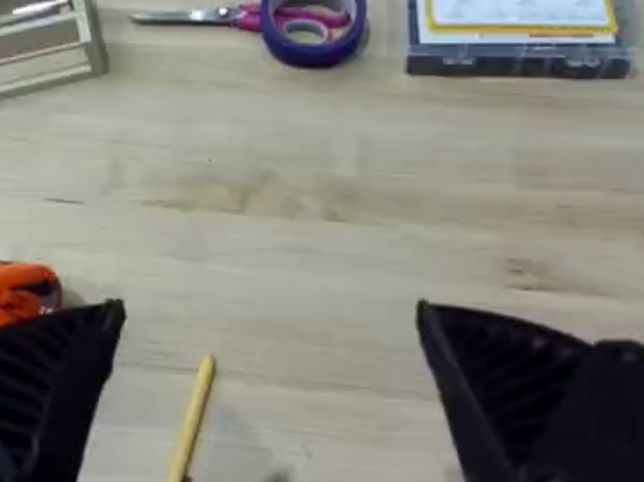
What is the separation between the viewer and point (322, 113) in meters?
0.576

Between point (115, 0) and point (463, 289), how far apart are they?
445mm

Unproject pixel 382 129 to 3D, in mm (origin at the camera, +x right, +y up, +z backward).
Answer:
(51, 95, -567)

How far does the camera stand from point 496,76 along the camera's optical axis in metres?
0.597

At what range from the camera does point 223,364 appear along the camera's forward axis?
0.459 m

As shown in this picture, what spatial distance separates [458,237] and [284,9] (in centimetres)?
27.8

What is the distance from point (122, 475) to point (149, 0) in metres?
0.460

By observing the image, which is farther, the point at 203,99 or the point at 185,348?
the point at 203,99

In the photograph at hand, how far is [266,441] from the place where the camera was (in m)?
0.432

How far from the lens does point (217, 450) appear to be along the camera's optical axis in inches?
16.87

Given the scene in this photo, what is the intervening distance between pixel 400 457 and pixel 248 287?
0.530 ft

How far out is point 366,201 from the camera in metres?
0.530

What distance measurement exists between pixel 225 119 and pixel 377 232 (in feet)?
0.563

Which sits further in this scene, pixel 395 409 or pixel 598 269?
pixel 598 269

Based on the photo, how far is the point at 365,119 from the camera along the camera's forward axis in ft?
1.880

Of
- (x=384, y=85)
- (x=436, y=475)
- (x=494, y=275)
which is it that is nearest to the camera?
(x=436, y=475)

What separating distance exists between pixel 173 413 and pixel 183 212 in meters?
0.164

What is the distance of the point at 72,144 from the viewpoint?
556mm

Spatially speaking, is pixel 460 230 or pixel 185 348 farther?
pixel 460 230

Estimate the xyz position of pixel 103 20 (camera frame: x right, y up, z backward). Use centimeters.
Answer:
(-21.6, 21.8, -63.5)

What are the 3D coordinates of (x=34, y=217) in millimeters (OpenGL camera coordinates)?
(-234, 19, -517)

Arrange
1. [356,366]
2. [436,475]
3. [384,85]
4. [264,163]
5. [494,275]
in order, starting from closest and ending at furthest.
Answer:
[436,475]
[356,366]
[494,275]
[264,163]
[384,85]

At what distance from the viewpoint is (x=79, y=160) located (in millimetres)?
547
